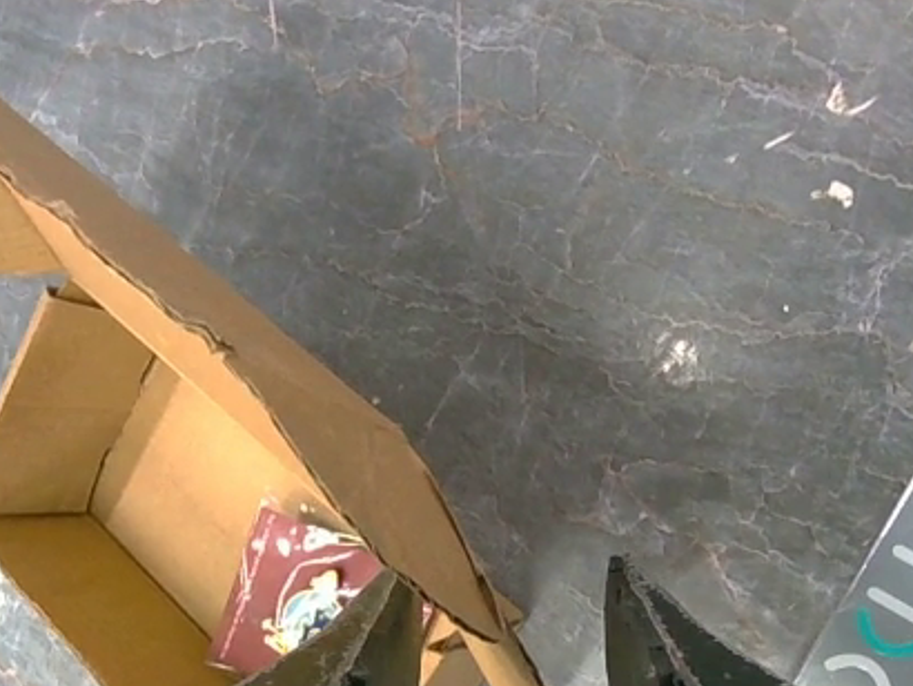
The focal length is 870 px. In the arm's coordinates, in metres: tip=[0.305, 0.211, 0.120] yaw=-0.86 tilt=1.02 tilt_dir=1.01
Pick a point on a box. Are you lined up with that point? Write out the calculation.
Box: pixel (159, 408)
Going straight down, the gripper lands at: (677, 562)
Gap right in the picture ≈ -0.196 m
Gap up in the picture ≈ 0.056 m
Picture right, in the arm's axes = (cos(yaw), sin(yaw)) = (cos(-0.86), sin(-0.86)) = (0.652, -0.758)
Picture up, in the arm's axes = (-sin(yaw), cos(yaw)) = (0.758, 0.652)
Move = gap right × picture right + gap up × picture up = -0.196 × (0.652, -0.758) + 0.056 × (0.758, 0.652) = (-0.085, 0.185) m
New position = tip + move = (0.305, 0.211) + (-0.085, 0.185) = (0.220, 0.396) m
Distance to move = √((-0.085)² + 0.185²) = 0.204 m
Lined up (within 0.02 m)? 0.204 ≥ 0.02, so no
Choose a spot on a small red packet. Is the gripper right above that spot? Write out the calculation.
Small red packet: pixel (301, 569)
Going straight down, the gripper lands at: (677, 562)
Gap right in the picture ≈ -0.124 m
Gap up in the picture ≈ -0.003 m
Picture right, in the arm's axes = (cos(yaw), sin(yaw)) = (cos(-0.86), sin(-0.86)) = (0.652, -0.758)
Picture up, in the arm's axes = (-sin(yaw), cos(yaw)) = (0.758, 0.652)
Move = gap right × picture right + gap up × picture up = -0.124 × (0.652, -0.758) + (-0.003) × (0.758, 0.652) = (-0.083, 0.092) m
New position = tip + move = (0.305, 0.211) + (-0.083, 0.092) = (0.222, 0.303) m
Distance to move = √((-0.083)² + 0.092²) = 0.124 m
Lined up (within 0.02 m)? 0.124 ≥ 0.02, so no
